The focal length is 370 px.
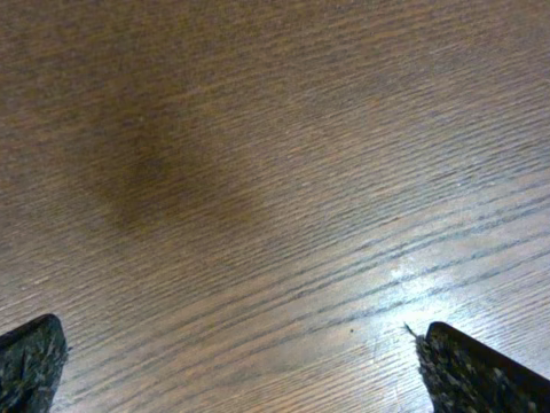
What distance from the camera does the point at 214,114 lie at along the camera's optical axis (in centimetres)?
12.0

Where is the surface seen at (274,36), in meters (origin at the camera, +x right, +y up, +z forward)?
(0.000, 0.055, 0.120)

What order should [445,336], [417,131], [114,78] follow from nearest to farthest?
[445,336]
[114,78]
[417,131]

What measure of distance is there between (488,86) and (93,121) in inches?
5.53

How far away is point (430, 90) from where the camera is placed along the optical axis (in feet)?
0.451

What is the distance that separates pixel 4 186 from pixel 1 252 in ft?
0.070

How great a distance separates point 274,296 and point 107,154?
76mm

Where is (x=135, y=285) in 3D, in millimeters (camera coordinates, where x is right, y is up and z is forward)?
(-47, -27, 124)

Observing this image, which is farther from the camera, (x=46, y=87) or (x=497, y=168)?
(x=497, y=168)

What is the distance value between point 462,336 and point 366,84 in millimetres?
85

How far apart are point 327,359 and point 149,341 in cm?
6.9

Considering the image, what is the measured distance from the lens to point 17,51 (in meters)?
0.103

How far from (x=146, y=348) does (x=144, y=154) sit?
0.223ft

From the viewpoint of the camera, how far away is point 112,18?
4.23 inches

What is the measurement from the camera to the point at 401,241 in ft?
0.479

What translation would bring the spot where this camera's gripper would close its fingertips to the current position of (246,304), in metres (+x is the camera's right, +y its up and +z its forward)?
(-0.003, -0.002, 0.040)

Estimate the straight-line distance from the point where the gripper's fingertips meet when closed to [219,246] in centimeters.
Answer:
4.1

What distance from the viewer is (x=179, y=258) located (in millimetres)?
126

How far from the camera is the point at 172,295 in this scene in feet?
0.418

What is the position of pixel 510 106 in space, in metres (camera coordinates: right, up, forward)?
(0.090, 0.038, 0.147)

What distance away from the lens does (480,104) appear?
0.471ft

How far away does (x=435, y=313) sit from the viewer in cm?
15.7

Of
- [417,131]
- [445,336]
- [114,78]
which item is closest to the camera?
[445,336]

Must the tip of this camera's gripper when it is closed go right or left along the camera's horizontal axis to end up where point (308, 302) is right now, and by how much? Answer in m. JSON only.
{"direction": "right", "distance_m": 0.019}

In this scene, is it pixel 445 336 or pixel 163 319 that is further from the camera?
pixel 163 319

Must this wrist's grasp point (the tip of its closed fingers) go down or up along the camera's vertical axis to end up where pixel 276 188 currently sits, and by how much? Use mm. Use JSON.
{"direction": "up", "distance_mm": 40}

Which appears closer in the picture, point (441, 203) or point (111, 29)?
point (111, 29)
